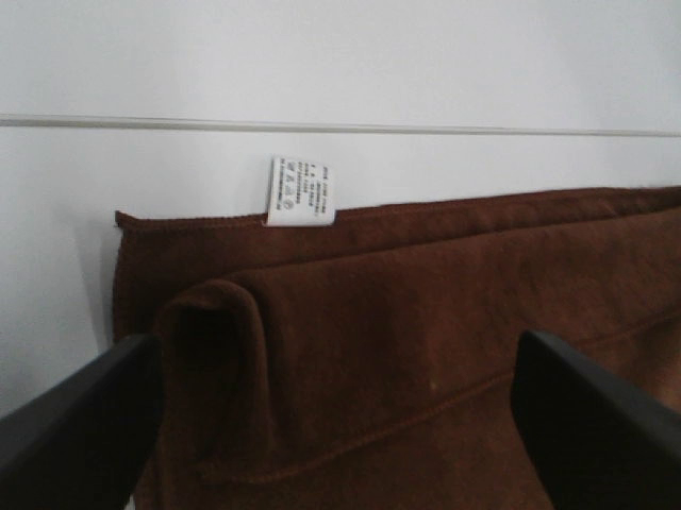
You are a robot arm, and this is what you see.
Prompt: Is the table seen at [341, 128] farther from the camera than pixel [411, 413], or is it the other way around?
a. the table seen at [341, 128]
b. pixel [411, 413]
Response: a

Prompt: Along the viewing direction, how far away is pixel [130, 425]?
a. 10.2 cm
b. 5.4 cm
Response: a

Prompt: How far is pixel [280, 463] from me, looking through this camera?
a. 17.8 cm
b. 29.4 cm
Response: a

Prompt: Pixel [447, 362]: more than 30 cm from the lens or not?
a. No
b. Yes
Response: a

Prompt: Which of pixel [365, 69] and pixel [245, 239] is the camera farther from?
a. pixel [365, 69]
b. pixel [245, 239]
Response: a

